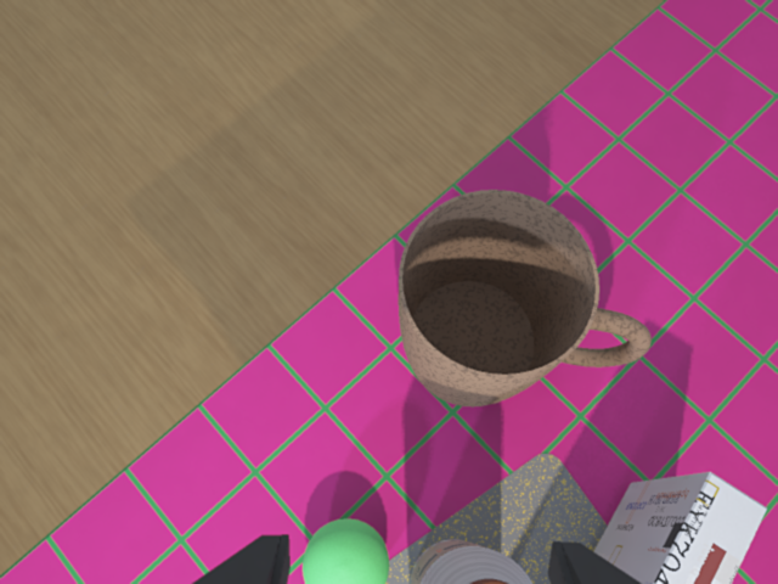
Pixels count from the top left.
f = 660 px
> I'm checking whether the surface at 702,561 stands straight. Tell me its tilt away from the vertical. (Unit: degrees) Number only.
90
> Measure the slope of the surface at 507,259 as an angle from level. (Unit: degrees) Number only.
86
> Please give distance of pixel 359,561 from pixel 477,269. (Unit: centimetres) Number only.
16.8
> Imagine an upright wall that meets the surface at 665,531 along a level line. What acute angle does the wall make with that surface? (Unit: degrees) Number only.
0
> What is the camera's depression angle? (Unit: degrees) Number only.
71
